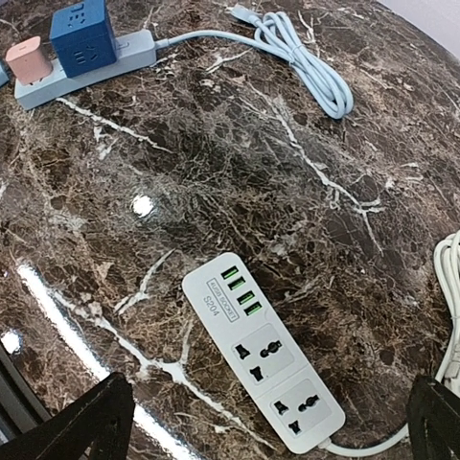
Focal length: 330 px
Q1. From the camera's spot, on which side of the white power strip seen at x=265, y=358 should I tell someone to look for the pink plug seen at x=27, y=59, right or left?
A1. left

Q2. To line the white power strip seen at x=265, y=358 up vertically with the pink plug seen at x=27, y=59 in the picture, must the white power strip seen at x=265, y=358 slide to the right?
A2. no

